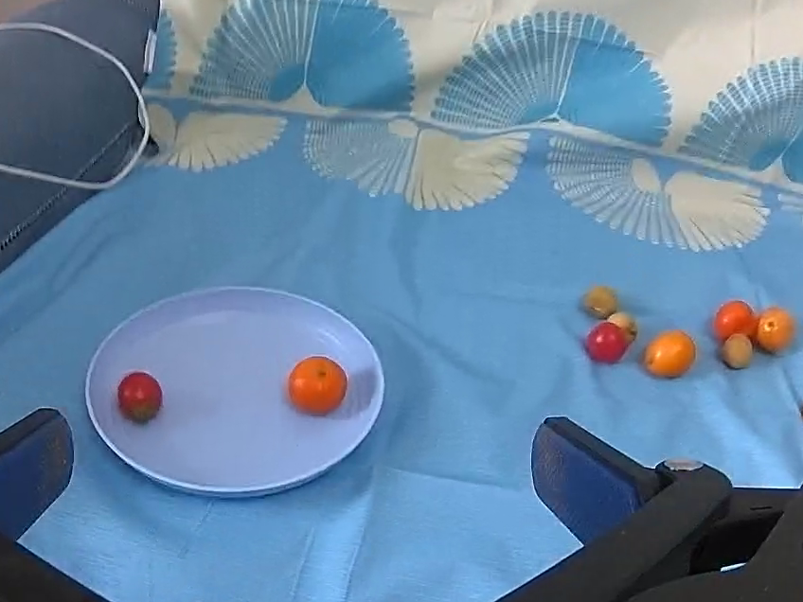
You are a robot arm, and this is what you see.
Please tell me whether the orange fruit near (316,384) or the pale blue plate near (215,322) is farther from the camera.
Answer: the pale blue plate
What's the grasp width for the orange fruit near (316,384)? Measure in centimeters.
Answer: ~4.0 centimeters
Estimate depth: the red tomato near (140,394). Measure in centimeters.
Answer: ~44.3 centimeters
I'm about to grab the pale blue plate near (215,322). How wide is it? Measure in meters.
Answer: ~0.197 meters
